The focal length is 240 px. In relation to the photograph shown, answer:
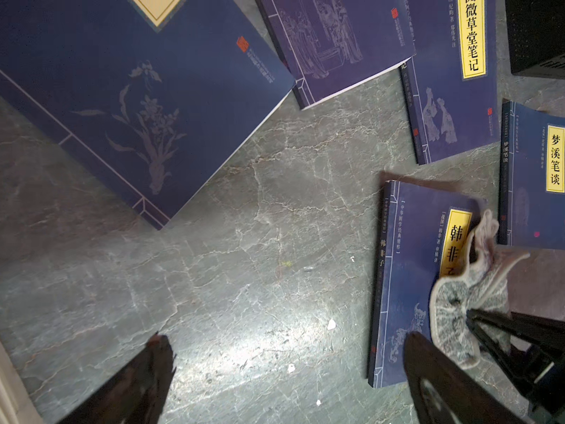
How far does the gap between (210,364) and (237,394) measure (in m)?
0.034

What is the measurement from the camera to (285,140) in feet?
0.662

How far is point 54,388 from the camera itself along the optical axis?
0.477ft

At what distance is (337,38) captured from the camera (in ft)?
0.680

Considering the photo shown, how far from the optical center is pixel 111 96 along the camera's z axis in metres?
0.145

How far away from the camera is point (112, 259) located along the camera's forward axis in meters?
0.156

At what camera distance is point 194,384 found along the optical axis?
0.174 metres

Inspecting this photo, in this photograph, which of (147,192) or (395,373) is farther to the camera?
(395,373)

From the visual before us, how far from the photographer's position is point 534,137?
13.17 inches

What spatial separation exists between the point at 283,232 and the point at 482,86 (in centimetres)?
29.3

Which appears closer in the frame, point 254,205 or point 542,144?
point 254,205

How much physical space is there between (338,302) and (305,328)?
0.123ft

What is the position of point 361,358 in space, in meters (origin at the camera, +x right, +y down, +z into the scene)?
(0.077, 0.133, 0.231)

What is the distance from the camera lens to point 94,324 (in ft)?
0.501

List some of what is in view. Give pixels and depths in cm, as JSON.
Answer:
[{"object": "cloth", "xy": [461, 308], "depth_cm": 25.6}, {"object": "book", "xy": [411, 278], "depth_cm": 24.2}]

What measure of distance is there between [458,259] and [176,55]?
317 mm

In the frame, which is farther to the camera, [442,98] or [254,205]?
[442,98]

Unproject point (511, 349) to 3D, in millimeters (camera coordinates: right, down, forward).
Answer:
(238, 133, 242)
